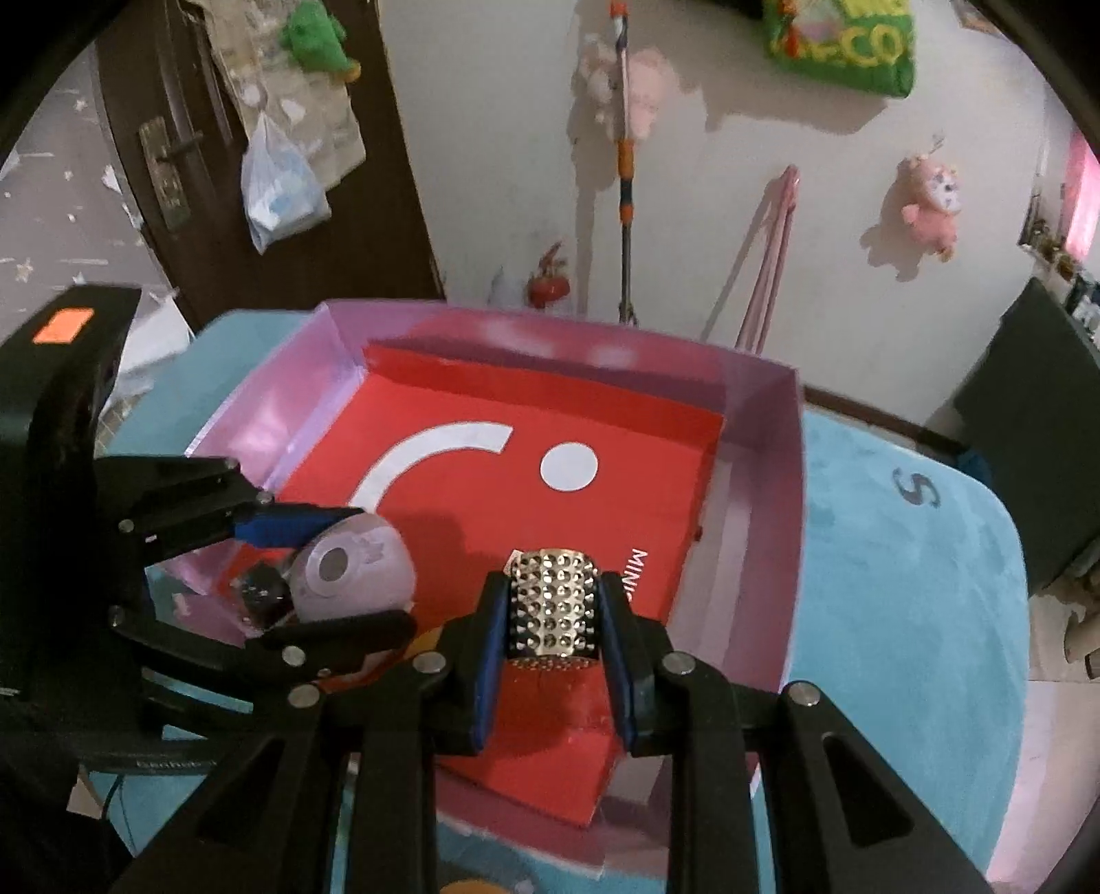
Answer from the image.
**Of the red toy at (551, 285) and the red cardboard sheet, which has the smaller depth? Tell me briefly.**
the red cardboard sheet

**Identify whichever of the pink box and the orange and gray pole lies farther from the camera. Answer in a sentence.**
That's the orange and gray pole.

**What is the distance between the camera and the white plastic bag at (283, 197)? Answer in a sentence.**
The depth is 0.585 m.

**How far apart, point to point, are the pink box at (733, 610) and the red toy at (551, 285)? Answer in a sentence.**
That's roughly 1.132 m.

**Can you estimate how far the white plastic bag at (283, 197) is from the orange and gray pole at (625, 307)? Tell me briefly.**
Roughly 0.858 m in a straight line.

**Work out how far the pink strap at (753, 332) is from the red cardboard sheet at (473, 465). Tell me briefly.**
Around 1.085 m, point to point.

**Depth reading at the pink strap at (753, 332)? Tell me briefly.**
About 1.044 m.

